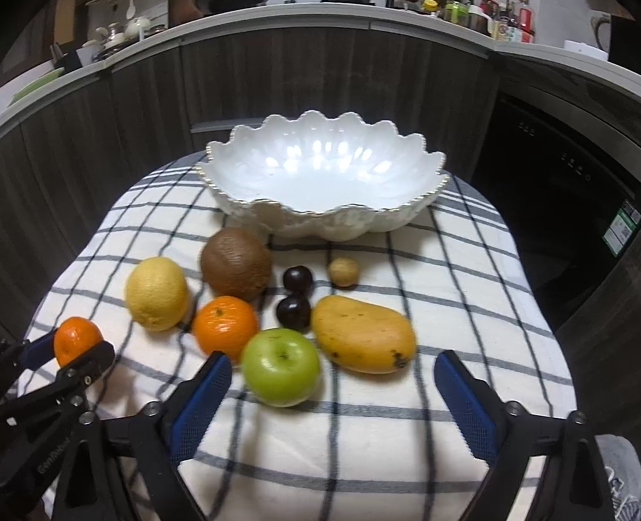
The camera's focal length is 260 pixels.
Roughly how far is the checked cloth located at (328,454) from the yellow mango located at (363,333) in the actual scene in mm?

It's about 80 mm.

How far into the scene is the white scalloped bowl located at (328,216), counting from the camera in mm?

Estimated at 195 mm.

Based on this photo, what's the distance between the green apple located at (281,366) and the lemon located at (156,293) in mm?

I get 105 mm.

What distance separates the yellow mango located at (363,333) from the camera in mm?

Roughly 157 mm from the viewpoint.

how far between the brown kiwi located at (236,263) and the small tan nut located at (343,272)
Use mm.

Close to 85 mm.

